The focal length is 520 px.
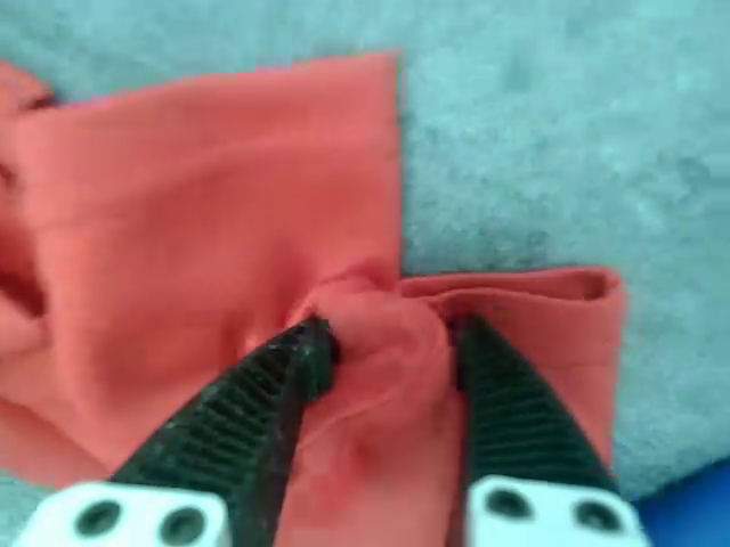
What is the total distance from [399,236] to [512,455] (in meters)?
0.050

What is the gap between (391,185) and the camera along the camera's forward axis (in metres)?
0.106

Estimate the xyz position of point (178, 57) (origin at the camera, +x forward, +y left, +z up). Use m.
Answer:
(0.098, 0.034, 0.040)

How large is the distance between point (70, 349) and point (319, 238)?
0.064 metres

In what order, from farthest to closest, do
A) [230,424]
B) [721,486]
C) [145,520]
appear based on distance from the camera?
[721,486], [230,424], [145,520]

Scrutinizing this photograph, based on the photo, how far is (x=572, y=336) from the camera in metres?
0.114

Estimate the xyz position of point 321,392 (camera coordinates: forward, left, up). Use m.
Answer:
(0.120, 0.009, -0.029)

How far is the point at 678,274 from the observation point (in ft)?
0.375

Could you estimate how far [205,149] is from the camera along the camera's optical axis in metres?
0.105

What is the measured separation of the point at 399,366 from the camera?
0.113 meters

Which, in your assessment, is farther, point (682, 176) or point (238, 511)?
point (682, 176)

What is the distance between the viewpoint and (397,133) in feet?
0.334

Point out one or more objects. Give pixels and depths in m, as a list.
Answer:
- red shirt (207, 205): 0.111 m

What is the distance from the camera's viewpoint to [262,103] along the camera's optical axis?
0.325 feet

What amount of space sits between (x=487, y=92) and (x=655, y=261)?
0.175ft

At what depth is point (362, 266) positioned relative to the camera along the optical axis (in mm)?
114

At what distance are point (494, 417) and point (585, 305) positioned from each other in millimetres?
36

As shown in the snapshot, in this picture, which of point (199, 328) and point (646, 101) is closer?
point (646, 101)
